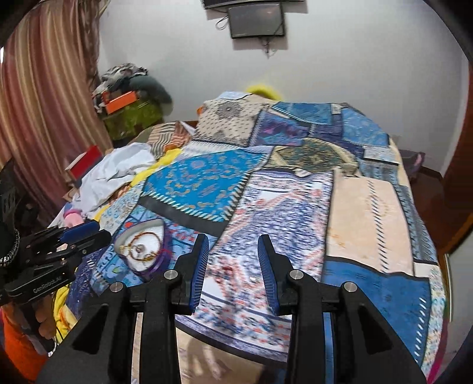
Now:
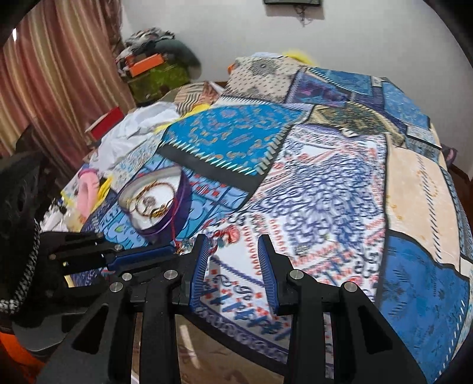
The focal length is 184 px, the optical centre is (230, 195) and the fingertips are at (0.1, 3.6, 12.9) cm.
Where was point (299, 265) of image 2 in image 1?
[254, 288]
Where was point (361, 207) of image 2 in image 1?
[303, 242]
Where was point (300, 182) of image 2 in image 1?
[254, 228]
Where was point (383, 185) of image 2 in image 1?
[326, 219]
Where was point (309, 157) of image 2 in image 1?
[265, 201]
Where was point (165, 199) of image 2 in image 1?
[152, 246]
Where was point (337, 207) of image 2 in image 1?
[281, 245]
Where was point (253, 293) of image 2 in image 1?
[223, 309]
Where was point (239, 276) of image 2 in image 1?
[212, 299]
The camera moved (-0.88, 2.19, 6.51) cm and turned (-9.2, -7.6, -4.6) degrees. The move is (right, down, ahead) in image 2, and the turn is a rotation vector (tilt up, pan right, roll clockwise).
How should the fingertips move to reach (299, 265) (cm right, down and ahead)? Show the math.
In image 1: (254, 288)
Lens distortion: too large to triangulate
Estimated depth ≈ 12.5 cm
Right of the camera ≈ 5.2 cm
Down from the camera ≈ 5.3 cm
From the fingertips = (right, down, depth) − fingertips = (5.2, 5.3, 12.5) − (0.1, 3.6, 12.9) = (5.1, 1.7, -0.4) cm
Would closing now pinch that exact spot? no
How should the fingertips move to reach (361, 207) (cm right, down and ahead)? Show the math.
In image 1: (303, 242)
Lens distortion: too large to triangulate
Estimated depth ≈ 14.3 cm
Right of the camera ≈ 12.6 cm
Down from the camera ≈ 1.2 cm
From the fingertips = (right, down, depth) − fingertips = (12.6, 1.2, 14.3) − (0.1, 3.6, 12.9) = (12.5, -2.4, 1.4) cm
Would closing now pinch that exact spot? no
